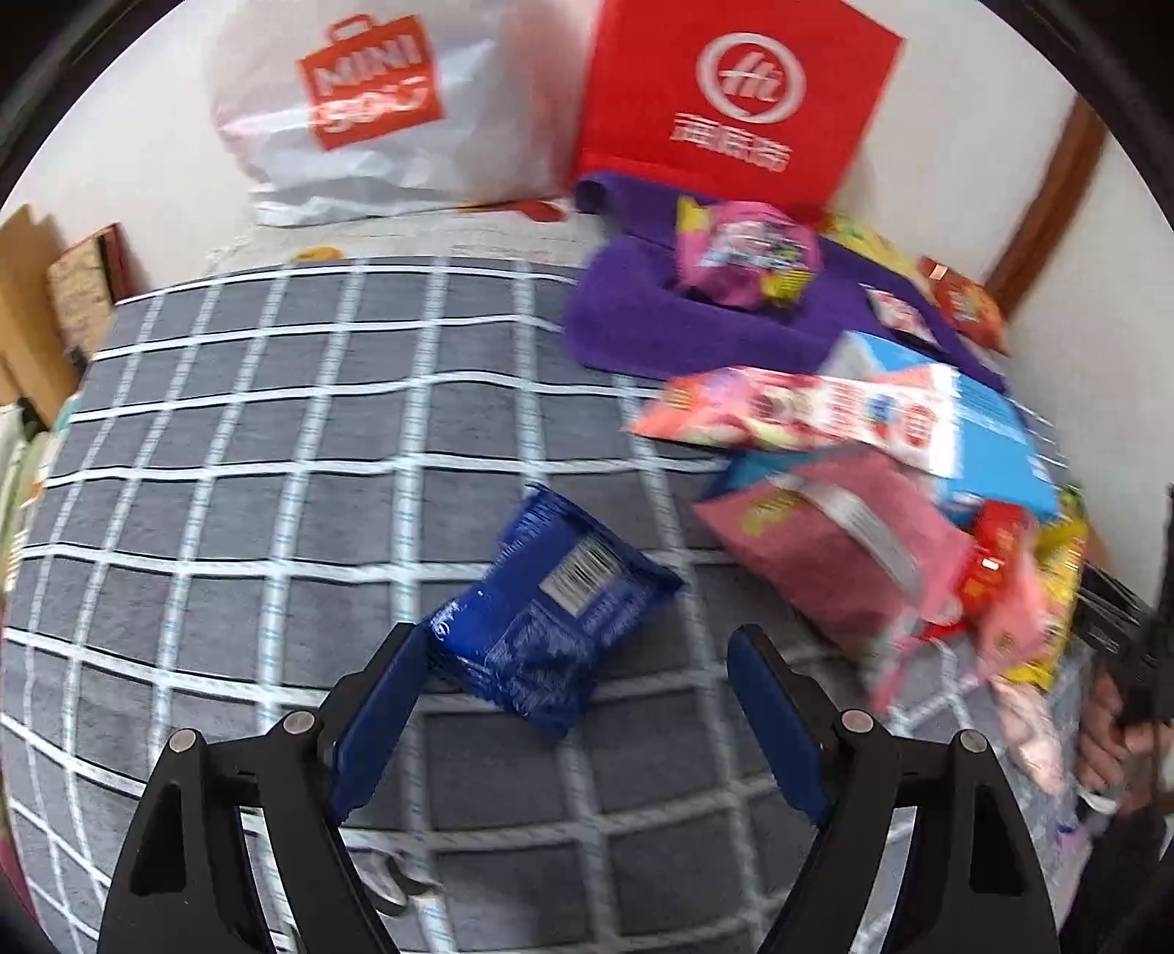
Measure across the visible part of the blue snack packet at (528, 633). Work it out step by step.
Actual span: about 5.5 cm
Edges: (480, 696), (608, 529)
Span in pixels = sqrt((608 - 480)^2 + (696 - 529)^2) = 210 px
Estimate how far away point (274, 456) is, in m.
0.136
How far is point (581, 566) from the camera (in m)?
0.115
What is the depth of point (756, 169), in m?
0.271
